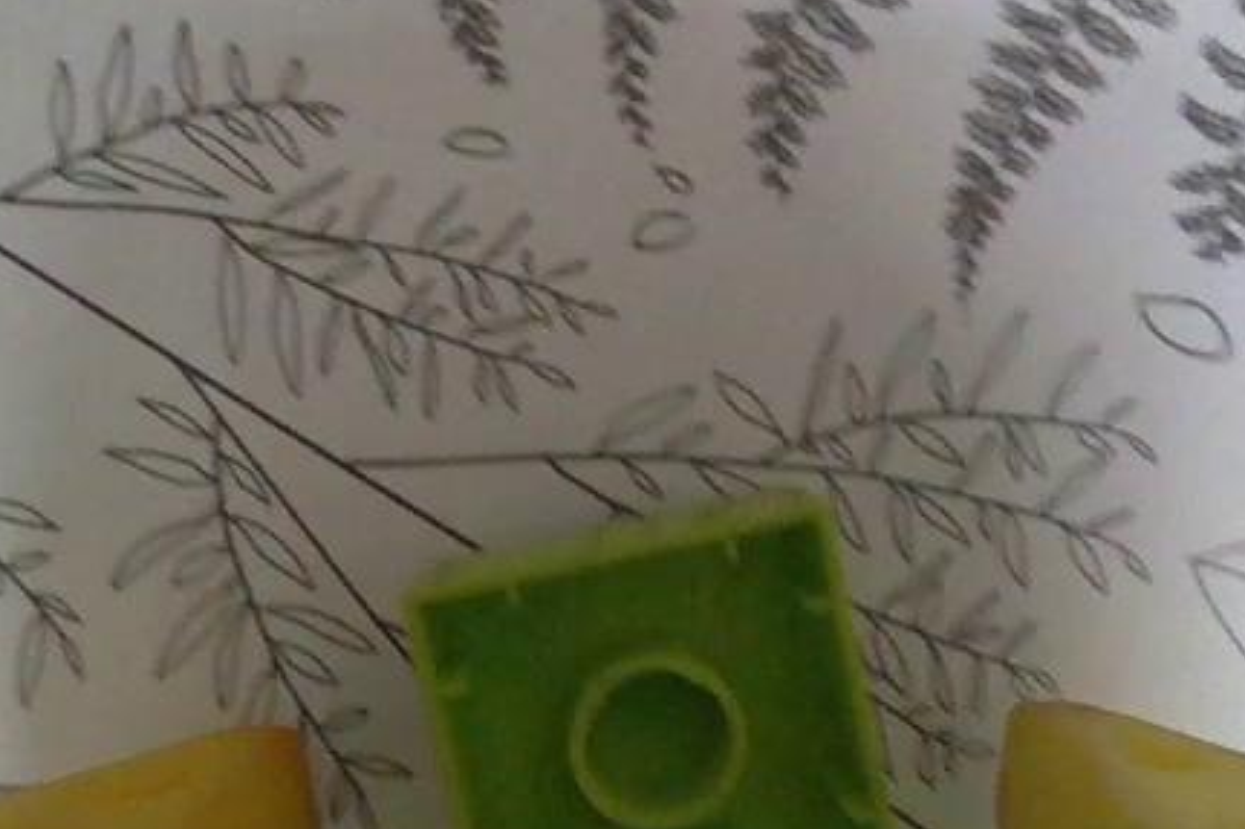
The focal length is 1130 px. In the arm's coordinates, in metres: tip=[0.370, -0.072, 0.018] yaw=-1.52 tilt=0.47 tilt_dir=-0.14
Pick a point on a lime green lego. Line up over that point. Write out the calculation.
Lime green lego: at (651, 660)
Spot straight below the gripper: (652, 768)
Gap right in the picture ≈ 0.000 m
Gap up in the picture ≈ 0.012 m
Picture right, in the arm's axes = (cos(yaw), sin(yaw)) = (cos(-1.52), sin(-1.52)) = (0.051, -0.999)
Picture up, in the arm's axes = (-sin(yaw), cos(yaw)) = (0.999, 0.051)
Move = gap right · picture right + gap up · picture up = 0.000 · (0.051, -0.999) + 0.012 · (0.999, 0.051) = (0.012, 0.001) m
Goal = tip + move = (0.370, -0.072) + (0.012, 0.001) = (0.382, -0.071) m
Distance to move = √(0.012² + 0.001²) = 0.012 m
Lined up before the move (within 0.02 m)? 0.012 < 0.02, so yes
